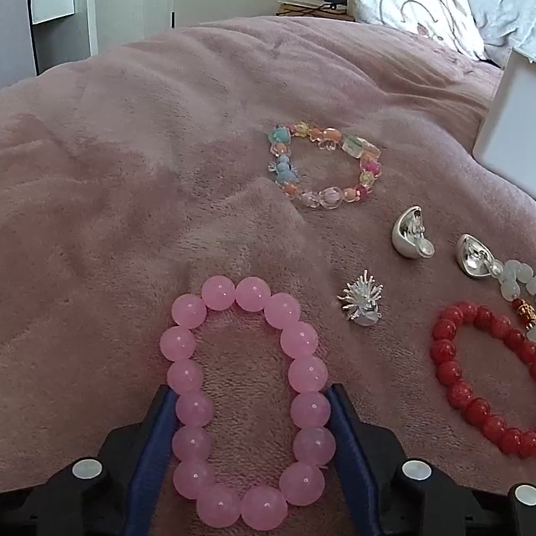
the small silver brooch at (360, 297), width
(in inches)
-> 0.7 in
